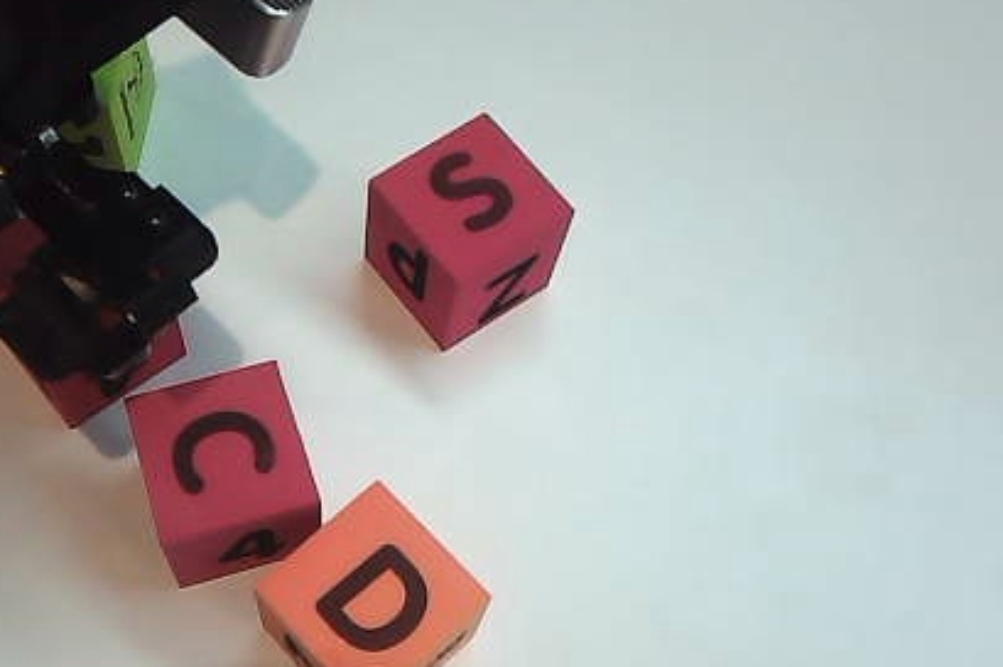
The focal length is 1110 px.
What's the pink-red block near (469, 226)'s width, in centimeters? 6.8 centimeters.
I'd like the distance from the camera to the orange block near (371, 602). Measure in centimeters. 32.7 centimeters.
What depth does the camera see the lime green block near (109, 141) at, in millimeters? 407 millimeters.
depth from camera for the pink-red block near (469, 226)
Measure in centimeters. 37.5 centimeters.
